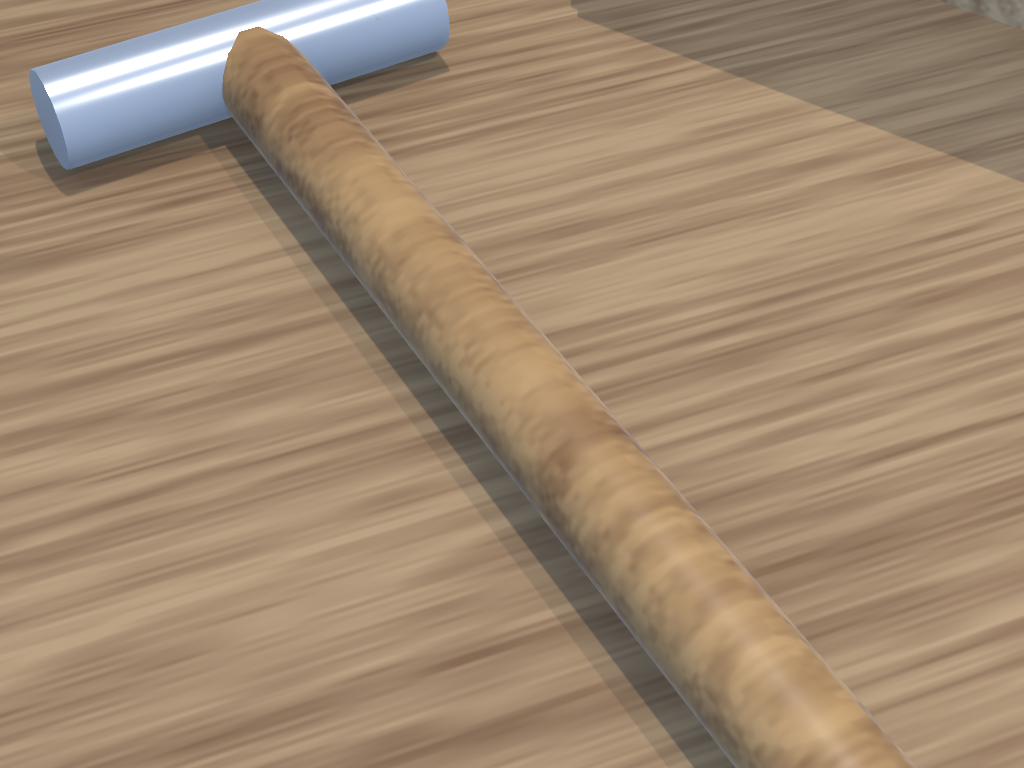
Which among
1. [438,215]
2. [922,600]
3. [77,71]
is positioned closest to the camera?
[922,600]

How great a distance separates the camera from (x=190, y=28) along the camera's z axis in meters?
0.448

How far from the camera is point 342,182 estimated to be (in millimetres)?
407

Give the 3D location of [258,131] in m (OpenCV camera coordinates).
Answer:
(-0.064, -0.064, 0.433)

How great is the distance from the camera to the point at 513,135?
45.9 centimetres

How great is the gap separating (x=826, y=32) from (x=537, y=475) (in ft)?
0.680

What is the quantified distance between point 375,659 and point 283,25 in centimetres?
19.1

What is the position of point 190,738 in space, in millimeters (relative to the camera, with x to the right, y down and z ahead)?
(-61, 67, 325)

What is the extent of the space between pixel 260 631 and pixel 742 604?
0.097 metres

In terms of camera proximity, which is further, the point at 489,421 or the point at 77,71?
the point at 77,71

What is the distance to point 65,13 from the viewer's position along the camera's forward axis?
501 millimetres

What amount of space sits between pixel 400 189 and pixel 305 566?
9.8cm

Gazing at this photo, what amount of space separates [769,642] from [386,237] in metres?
0.137

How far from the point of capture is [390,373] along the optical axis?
15.54 inches

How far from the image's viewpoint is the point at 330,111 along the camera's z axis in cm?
42.4

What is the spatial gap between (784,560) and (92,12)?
0.273 m

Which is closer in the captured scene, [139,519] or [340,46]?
[139,519]

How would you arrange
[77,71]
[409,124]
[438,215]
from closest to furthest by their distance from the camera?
[438,215] → [77,71] → [409,124]

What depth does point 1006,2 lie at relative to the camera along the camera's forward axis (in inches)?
19.38

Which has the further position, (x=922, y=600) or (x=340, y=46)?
(x=340, y=46)

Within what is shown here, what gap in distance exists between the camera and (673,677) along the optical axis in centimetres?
31.9

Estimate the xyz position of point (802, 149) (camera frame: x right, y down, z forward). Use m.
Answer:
(0.077, -0.062, 0.454)

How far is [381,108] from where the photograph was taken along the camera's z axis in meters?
0.468
